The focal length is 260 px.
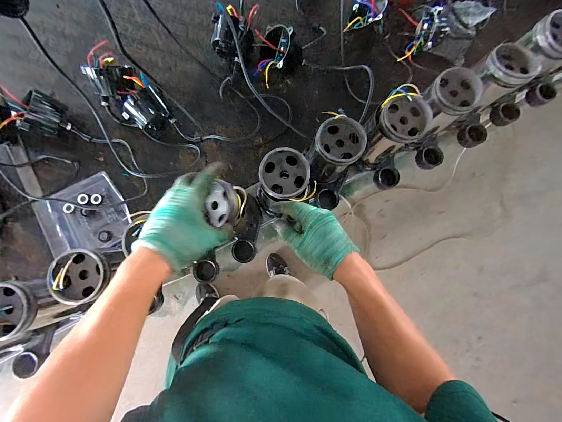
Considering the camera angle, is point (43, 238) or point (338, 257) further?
point (43, 238)

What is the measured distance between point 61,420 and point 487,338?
1.819 m

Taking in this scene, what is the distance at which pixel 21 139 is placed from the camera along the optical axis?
0.623 m

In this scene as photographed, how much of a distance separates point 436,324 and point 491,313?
286 millimetres

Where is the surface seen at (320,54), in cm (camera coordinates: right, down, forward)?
(10.4, -41.3, 67.5)

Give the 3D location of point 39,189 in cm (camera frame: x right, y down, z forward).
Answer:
(-58.9, -5.4, 62.6)

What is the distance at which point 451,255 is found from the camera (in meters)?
1.361

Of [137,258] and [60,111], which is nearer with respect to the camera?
[137,258]

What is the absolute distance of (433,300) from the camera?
141.3 cm

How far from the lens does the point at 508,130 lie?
4.317 ft

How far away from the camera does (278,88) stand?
670 millimetres

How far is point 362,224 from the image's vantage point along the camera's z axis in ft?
4.654

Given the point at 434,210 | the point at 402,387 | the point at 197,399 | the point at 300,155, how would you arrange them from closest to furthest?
the point at 197,399, the point at 402,387, the point at 300,155, the point at 434,210

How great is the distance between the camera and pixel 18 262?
61.7 centimetres

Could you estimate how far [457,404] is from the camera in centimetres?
28.4

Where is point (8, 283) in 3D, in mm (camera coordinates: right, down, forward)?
(-453, 120, 426)

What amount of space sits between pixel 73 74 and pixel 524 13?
1.280 metres

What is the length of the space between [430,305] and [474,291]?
227 mm

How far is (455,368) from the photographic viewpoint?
4.658ft

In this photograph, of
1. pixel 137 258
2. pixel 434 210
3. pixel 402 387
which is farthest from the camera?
pixel 434 210

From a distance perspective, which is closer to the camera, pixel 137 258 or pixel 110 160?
pixel 137 258

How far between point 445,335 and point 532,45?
141.0cm

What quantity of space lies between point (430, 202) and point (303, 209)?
118.9 cm
